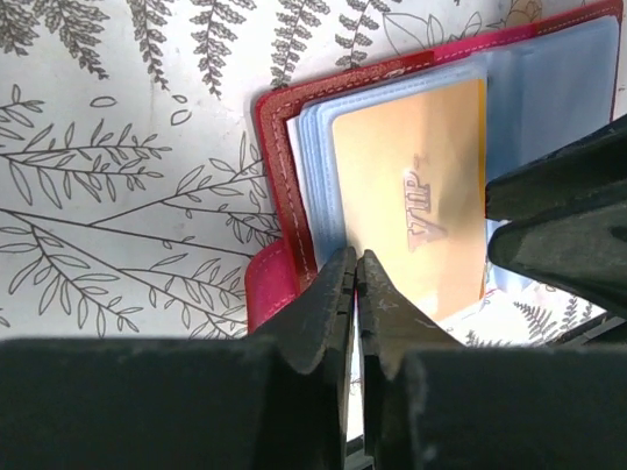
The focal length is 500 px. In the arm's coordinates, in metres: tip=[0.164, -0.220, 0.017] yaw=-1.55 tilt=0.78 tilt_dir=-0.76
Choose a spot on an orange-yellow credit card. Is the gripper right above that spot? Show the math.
Orange-yellow credit card: at (411, 180)
Where the gripper would land: (336, 247)
Gap right in the image ≈ 0.020 m
Gap up in the image ≈ 0.021 m
Image right, in the arm's axes = (cos(yaw), sin(yaw)) = (cos(-1.55), sin(-1.55)) = (0.021, -1.000)
Image up, in the arm's axes = (-sin(yaw), cos(yaw)) = (1.000, 0.021)
Move = gap right × image right + gap up × image up = 0.020 × (0.021, -1.000) + 0.021 × (1.000, 0.021) = (0.021, -0.020) m
New position = tip + move = (0.164, -0.220) + (0.021, -0.020) = (0.185, -0.240) m
Distance to move = √(0.021² + (-0.020)²) = 0.029 m
Lined up (within 0.02 m)? 0.029 ≥ 0.02, so no
